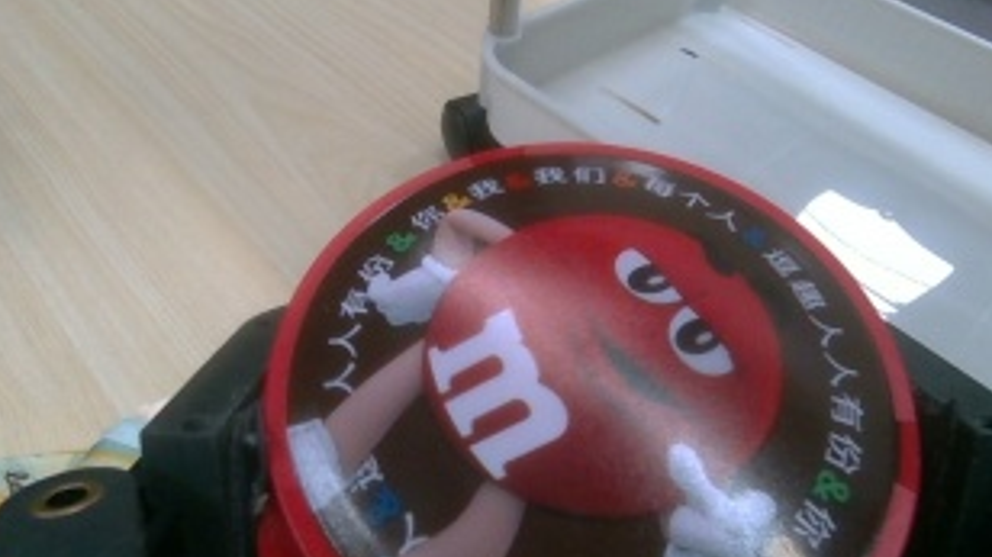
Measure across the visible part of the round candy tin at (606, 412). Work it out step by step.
Actual size ≈ 6.7 cm
Opposite edges: (265, 412), (909, 412)
Size in the image = 909 - 265 = 644 px
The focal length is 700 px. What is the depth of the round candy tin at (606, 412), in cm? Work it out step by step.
Distance = focal length · actual size / size in the image = 700 · 6.7 / 644 = 7.3 cm
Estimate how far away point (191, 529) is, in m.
0.069
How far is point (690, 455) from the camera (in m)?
0.070
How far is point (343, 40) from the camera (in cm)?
41.3
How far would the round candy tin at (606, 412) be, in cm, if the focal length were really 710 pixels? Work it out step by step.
Distance = focal length · actual size / size in the image = 710 · 6.7 / 644 = 7.4 cm
